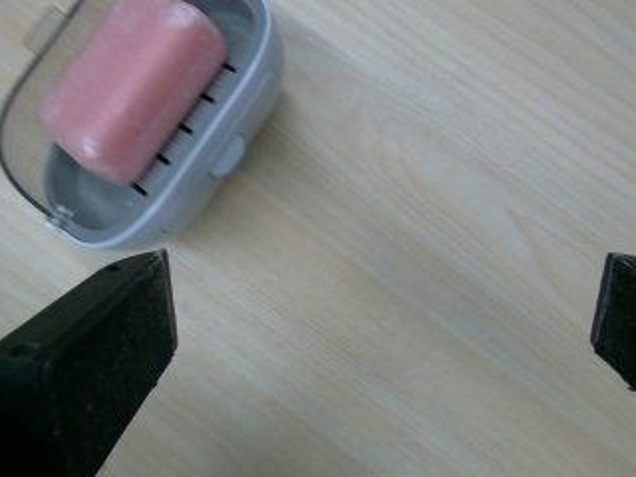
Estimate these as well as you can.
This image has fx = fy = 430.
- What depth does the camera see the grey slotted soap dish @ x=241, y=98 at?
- 18.1 cm
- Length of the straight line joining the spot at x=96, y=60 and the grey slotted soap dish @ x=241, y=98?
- 5.7 cm
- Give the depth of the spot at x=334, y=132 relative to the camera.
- 22.8 cm
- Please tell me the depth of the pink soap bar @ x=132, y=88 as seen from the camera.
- 16.9 cm
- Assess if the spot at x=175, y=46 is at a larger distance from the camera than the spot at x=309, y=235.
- no
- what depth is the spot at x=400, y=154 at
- 22.5 cm
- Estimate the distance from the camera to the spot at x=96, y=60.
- 17.4 cm
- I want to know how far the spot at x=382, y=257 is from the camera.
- 22.4 cm
